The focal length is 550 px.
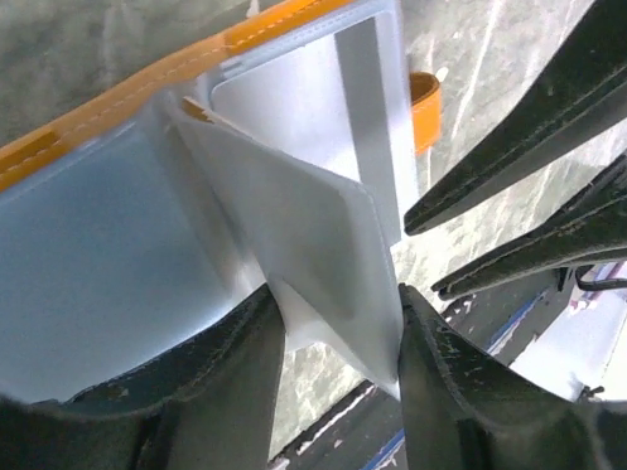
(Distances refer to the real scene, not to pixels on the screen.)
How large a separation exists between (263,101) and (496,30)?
130 millimetres

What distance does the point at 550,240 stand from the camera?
10.5cm

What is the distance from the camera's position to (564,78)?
97 mm

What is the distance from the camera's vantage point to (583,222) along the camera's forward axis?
0.328ft

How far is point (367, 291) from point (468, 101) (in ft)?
0.474

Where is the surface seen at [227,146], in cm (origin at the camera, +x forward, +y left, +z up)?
(11.8, 1.8, 1.9)

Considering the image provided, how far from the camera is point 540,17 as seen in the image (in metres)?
0.241

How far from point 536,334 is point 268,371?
37.1cm

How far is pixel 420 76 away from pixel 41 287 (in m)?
0.127

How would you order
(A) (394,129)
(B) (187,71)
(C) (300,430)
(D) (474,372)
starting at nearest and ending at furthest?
(D) (474,372), (B) (187,71), (A) (394,129), (C) (300,430)

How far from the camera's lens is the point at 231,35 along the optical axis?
13.0 cm

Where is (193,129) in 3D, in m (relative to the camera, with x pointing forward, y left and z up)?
(0.122, 0.026, 0.023)

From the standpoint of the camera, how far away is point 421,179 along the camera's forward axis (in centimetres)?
22.2

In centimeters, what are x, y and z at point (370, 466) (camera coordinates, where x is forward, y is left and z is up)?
(29.1, -3.1, -12.5)

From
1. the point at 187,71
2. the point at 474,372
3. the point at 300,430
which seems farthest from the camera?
the point at 300,430

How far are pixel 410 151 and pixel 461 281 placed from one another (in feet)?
0.210

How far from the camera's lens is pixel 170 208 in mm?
132

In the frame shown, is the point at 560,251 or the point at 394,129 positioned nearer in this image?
the point at 560,251

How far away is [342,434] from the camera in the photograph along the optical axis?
10.20 inches

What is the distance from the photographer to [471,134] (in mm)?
237

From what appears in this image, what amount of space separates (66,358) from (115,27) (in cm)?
7.3

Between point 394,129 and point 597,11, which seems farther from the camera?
point 394,129

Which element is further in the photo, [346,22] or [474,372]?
[346,22]
